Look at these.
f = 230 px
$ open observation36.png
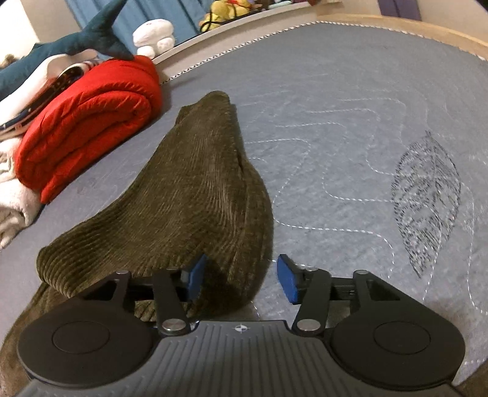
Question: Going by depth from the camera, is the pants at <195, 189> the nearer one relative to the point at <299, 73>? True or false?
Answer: true

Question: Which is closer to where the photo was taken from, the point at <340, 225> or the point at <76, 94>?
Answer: Closer: the point at <340, 225>

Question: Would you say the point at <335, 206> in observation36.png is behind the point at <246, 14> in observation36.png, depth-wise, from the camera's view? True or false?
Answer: false

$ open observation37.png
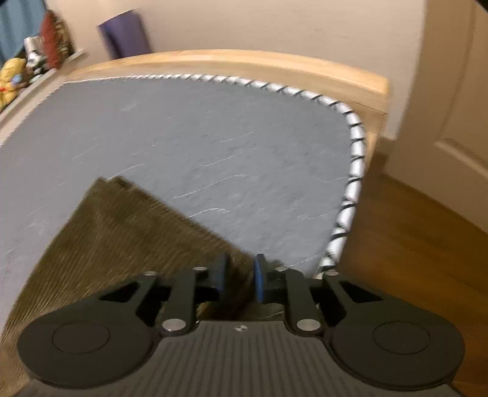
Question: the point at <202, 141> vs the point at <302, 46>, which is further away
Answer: The point at <302, 46> is the more distant one.

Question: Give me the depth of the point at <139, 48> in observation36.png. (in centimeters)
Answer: Somewhere near 88.8 centimeters.

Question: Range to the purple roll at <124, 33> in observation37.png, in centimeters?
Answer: Depth: 79.2 centimeters.

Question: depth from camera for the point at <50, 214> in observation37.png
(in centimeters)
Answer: It's roughly 31.3 centimeters from the lens.

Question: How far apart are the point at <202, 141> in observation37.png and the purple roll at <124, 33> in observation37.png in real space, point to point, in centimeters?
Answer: I'd say 100.9 centimeters.

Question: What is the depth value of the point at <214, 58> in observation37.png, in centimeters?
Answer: Around 50.6 centimeters.

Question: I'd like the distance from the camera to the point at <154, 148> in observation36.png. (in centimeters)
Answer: It's about 44.4 centimeters away.

